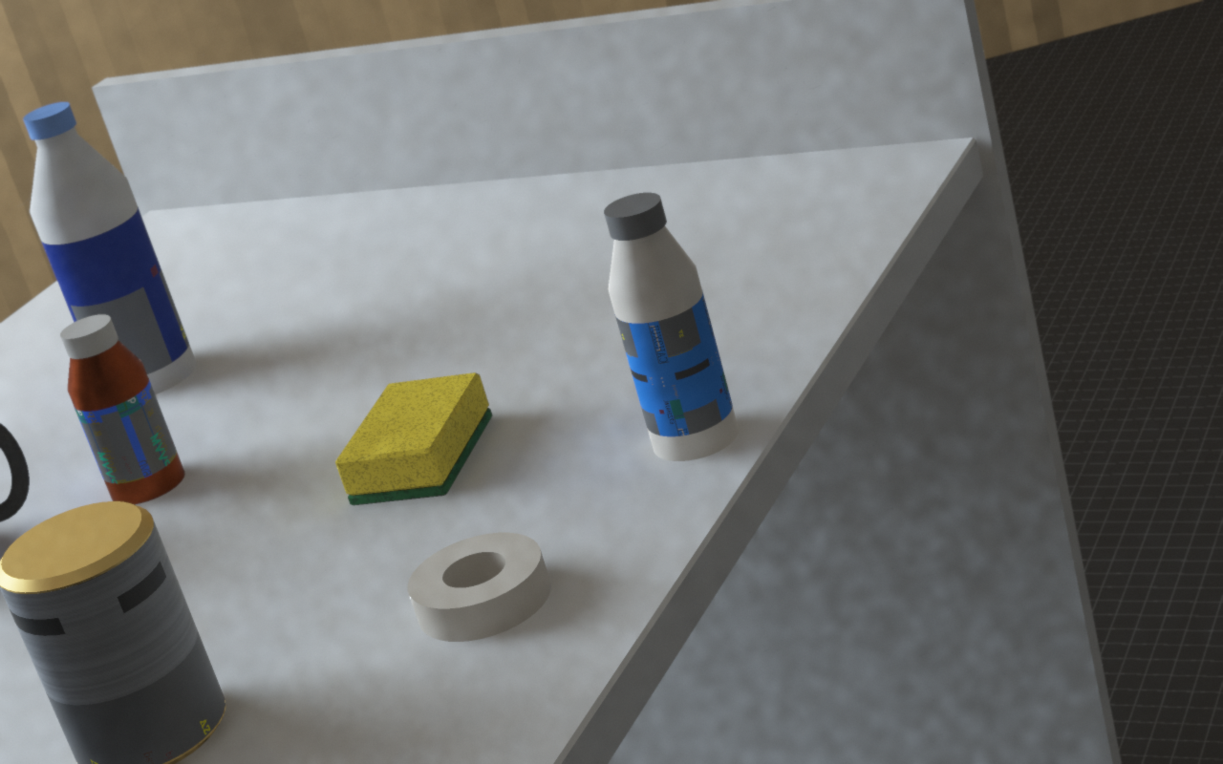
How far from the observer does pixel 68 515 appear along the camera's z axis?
39.92 inches

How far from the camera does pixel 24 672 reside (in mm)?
1124

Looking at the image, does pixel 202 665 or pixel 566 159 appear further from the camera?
pixel 566 159

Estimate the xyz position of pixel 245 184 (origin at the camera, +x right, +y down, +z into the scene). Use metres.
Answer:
(-0.290, -0.156, 1.728)

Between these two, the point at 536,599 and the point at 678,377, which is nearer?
the point at 536,599

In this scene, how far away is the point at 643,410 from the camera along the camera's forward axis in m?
1.149

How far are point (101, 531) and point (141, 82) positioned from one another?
80.3 centimetres

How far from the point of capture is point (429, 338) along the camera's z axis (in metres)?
1.386

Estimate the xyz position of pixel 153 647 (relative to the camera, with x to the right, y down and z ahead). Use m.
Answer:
(-0.207, 0.120, 0.984)

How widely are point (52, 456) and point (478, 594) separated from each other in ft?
1.466

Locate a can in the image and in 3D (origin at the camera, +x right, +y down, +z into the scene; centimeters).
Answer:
[112, 636], at (-22.2, 11.3, 97.1)

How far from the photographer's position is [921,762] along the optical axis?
1741 millimetres

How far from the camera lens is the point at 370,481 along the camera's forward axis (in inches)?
46.77

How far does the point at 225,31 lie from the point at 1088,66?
1.496m

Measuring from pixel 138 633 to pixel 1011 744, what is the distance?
0.905 m

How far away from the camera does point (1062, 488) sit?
157.0 centimetres

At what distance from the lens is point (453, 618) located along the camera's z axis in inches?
40.69

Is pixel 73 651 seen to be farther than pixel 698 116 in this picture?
No

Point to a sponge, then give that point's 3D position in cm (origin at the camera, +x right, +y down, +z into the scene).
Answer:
[415, 439], at (-10.7, 3.1, 118.4)
